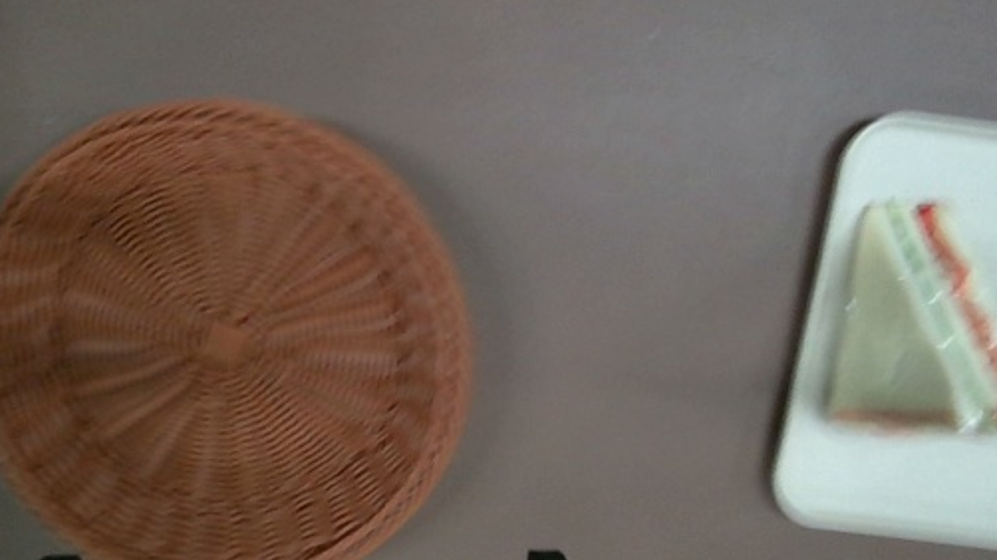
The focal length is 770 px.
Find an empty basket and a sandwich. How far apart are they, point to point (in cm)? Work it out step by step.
Empty basket: at (215, 344), depth ≈ 48.1 cm
Sandwich: at (930, 326), depth ≈ 47.2 cm
Difference across the image ≈ 44.3 cm
Depth difference = 48.1 − 47.2 = 0.9 cm
Distance = √(difference across the image² + depth difference²) = √(44.3² + 0.9²) = 44.3 cm
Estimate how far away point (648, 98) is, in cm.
47.0
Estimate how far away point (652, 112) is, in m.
0.47
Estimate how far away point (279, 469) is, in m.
0.49
